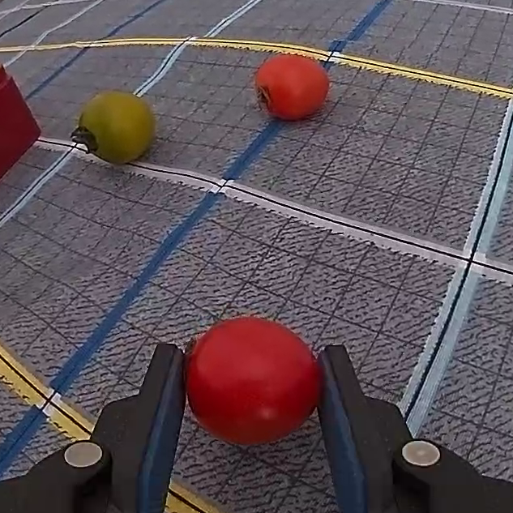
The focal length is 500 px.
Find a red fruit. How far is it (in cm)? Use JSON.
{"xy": [250, 377], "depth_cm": 10.6}
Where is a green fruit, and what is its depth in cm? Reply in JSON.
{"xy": [114, 125], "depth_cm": 22.2}
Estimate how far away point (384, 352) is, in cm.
14.2
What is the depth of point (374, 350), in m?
0.143
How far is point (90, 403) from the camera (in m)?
0.150
